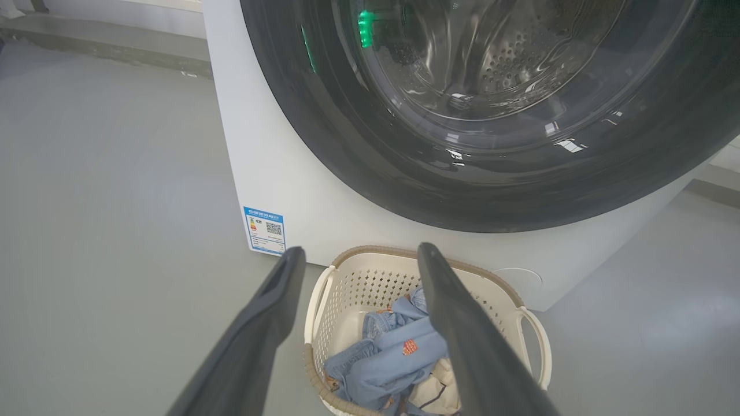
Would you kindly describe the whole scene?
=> A white appliance with a large, dark-rimmed round glass door stands on a smooth grey floor, with a blue and white label near its lower left corner. In front of it is a cream perforated basket holding blue and beige fabric items. Two dark gripper fingers reach into the view from the bottom, over the basket.
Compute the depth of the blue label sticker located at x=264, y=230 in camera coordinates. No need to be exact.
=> around 48 cm
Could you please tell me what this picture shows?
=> A gripper is held above a basket of clothes on the floor in front of a white front-loading washing machine.
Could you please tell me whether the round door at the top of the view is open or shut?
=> The round door appears to be shut.
